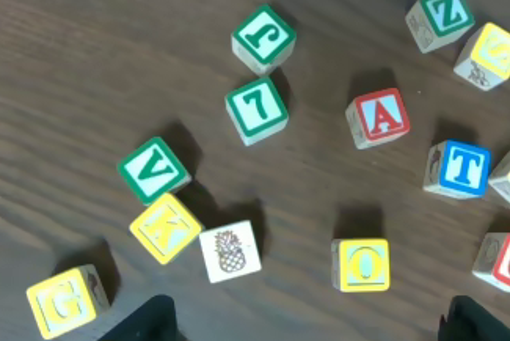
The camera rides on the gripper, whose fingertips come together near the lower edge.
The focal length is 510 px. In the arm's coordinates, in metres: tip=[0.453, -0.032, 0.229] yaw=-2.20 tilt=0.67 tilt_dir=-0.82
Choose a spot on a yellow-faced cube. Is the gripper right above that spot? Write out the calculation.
Yellow-faced cube: at (360, 255)
Where the gripper would land: (252, 272)
Offset right in the picture ≈ 0.063 m
Offset up in the picture ≈ 0.009 m
Picture right, in the arm's axes = (cos(yaw), sin(yaw)) = (cos(-2.20), sin(-2.20)) = (-0.589, -0.808)
Picture up, in the arm's axes = (-sin(yaw), cos(yaw)) = (0.808, -0.589)
Move = offset right × picture right + offset up × picture up = 0.063 × (-0.589, -0.808) + 0.009 × (0.808, -0.589) = (-0.030, -0.056) m
Goal = tip + move = (0.453, -0.032) + (-0.030, -0.056) = (0.423, -0.088) m
Distance to move = √((-0.030)² + (-0.056)²) = 0.064 m
Lined up (within 0.02 m)? 0.064 ≥ 0.02, so no
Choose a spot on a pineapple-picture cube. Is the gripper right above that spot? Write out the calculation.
Pineapple-picture cube: at (231, 255)
Where the gripper would land: (252, 272)
Offset right in the picture ≈ -0.013 m
Offset up in the picture ≈ 0.009 m
Picture right, in the arm's axes = (cos(yaw), sin(yaw)) = (cos(-2.20), sin(-2.20)) = (-0.589, -0.808)
Picture up, in the arm's axes = (-sin(yaw), cos(yaw)) = (0.808, -0.589)
Move = offset right × picture right + offset up × picture up = -0.013 × (-0.589, -0.808) + 0.009 × (0.808, -0.589) = (0.015, 0.005) m
Goal = tip + move = (0.453, -0.032) + (0.015, 0.005) = (0.468, -0.027) m
Distance to move = √(0.015² + 0.005²) = 0.016 m
Lined up (within 0.02 m)? 0.016 < 0.02, so yes
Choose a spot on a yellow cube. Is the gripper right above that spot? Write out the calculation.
Yellow cube: at (165, 228)
Where the gripper would land: (252, 272)
Offset right in the picture ≈ -0.051 m
Offset up in the picture ≈ 0.024 m
Picture right, in the arm's axes = (cos(yaw), sin(yaw)) = (cos(-2.20), sin(-2.20)) = (-0.589, -0.808)
Picture up, in the arm's axes = (-sin(yaw), cos(yaw)) = (0.808, -0.589)
Move = offset right × picture right + offset up × picture up = -0.051 × (-0.589, -0.808) + 0.024 × (0.808, -0.589) = (0.049, 0.027) m
Goal = tip + move = (0.453, -0.032) + (0.049, 0.027) = (0.502, -0.005) m
Distance to move = √(0.049² + 0.027²) = 0.056 m
Lined up (within 0.02 m)? 0.056 ≥ 0.02, so no
